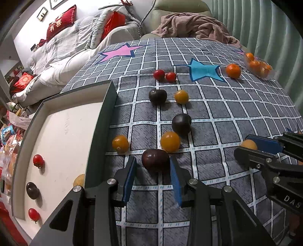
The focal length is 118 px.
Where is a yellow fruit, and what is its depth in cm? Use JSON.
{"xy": [79, 179], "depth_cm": 9.6}
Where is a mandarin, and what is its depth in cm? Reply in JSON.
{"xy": [233, 71], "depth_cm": 19.4}
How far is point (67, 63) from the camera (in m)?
0.817
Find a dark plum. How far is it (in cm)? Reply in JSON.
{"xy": [155, 160], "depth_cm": 10.7}
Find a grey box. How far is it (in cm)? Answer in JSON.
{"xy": [106, 117], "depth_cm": 15.2}
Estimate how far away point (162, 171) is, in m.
0.113
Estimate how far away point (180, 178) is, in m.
0.080
